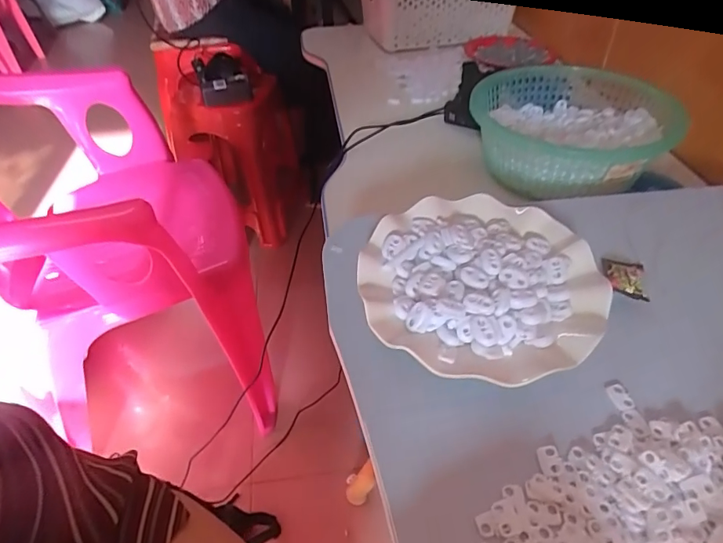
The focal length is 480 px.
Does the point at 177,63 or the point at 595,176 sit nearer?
the point at 595,176

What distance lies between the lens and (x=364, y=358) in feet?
1.608

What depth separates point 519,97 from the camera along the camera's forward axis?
2.047 ft

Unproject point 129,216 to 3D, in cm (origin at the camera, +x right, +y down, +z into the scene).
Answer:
(-31.5, -7.4, 65.2)

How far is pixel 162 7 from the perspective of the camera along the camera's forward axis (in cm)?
239.3

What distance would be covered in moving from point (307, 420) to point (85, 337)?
1.587ft

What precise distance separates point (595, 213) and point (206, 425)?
1057mm

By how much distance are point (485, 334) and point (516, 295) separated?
4.1cm

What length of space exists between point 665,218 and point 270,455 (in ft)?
2.950

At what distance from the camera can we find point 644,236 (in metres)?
0.415

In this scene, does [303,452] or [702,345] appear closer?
[702,345]

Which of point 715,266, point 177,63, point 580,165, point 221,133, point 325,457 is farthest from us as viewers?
point 177,63

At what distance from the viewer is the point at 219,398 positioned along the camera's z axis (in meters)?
1.152

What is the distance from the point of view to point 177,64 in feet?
6.121

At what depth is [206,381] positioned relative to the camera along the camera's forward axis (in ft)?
3.756

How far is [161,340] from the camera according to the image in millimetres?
1125

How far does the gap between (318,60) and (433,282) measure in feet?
2.692

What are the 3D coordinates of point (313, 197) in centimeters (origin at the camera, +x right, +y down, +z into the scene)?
(-16.7, -25.7, 166.4)

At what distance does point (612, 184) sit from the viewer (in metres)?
0.523

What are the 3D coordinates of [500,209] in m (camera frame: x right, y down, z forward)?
(0.120, -0.054, 0.413)

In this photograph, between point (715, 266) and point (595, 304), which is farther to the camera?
point (715, 266)

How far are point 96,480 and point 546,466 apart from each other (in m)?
0.263

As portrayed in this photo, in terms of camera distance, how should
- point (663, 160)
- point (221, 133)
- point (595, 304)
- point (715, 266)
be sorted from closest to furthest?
point (595, 304) → point (715, 266) → point (663, 160) → point (221, 133)
